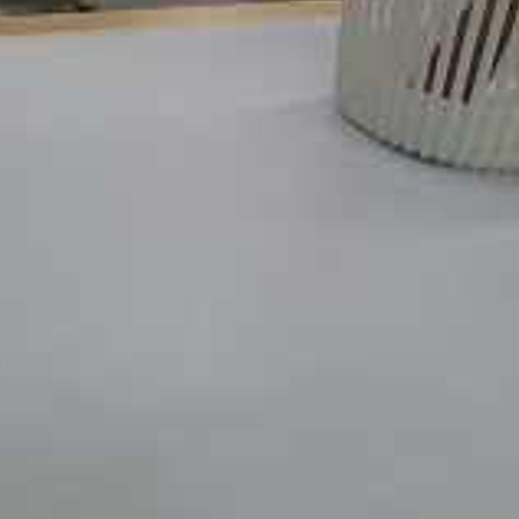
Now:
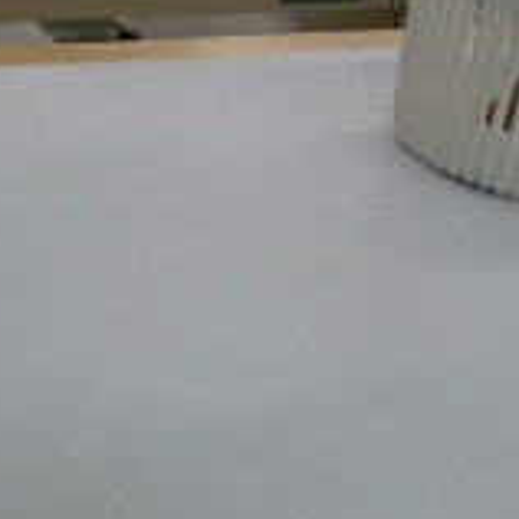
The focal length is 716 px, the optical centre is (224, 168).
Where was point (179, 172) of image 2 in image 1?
[111, 147]
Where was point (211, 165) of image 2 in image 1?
[146, 139]
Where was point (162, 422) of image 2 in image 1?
[77, 409]
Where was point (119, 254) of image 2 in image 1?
[43, 234]
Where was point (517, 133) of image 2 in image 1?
[457, 100]
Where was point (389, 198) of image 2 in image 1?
[328, 170]
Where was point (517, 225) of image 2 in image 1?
[457, 194]
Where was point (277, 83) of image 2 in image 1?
[219, 54]
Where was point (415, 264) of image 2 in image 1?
[352, 236]
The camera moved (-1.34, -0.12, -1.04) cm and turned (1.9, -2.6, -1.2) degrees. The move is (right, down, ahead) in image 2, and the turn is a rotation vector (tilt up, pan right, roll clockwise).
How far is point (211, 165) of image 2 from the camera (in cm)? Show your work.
Same point in image 1: (146, 139)
Lens distortion: small
With the camera's turn undone = (146, 139) rotated by (-1.9, 2.6, 1.2) degrees = (179, 162)
Parallax in x = 179 - 211 = -32 px
Pixels from centre = 179 - 224 = -45 px
Depth = (focal length × move right - pixels from centre × move ahead) / parallax = (716 × (-1.34) - (-45) × (-1.04)) / (-32) = (-959.44 - 46.8) / (-32) = -1006.24 / (-32) = 31.4 cm
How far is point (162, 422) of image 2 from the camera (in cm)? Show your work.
Same point in image 1: (77, 409)
Lens distortion: small
With the camera's turn undone = (77, 409) rotated by (-1.9, 2.6, 1.2) degrees = (104, 431)
Parallax in x = 104 - 162 = -58 px
Pixels from centre = 104 - 224 = -120 px
Depth = (focal length × move right - pixels from centre × move ahead) / parallax = (716 × (-1.34) - (-120) × (-1.04)) / (-58) = (-959.44 - 124.8) / (-58) = -1084.24 / (-58) = 18.7 cm
